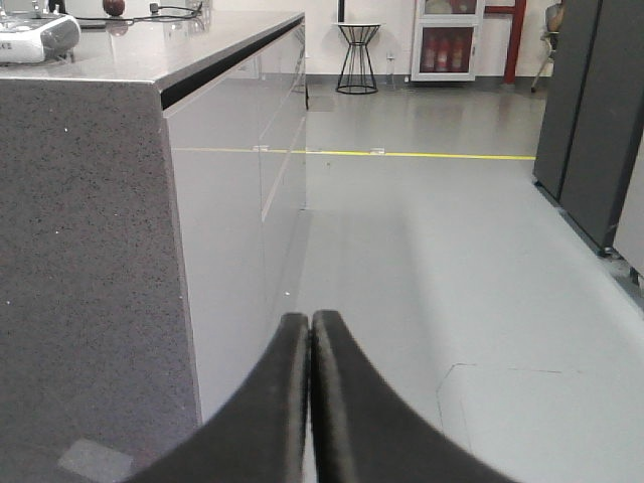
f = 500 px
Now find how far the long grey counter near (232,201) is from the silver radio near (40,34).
0.41 m
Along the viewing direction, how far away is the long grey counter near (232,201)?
0.94 m
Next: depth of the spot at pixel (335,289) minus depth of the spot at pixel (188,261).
1.19 m
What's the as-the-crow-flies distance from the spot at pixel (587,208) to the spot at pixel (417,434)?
2.49 m
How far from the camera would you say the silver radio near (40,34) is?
0.64 m
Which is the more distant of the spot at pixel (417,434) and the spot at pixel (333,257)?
the spot at pixel (333,257)
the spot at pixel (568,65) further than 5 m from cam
no
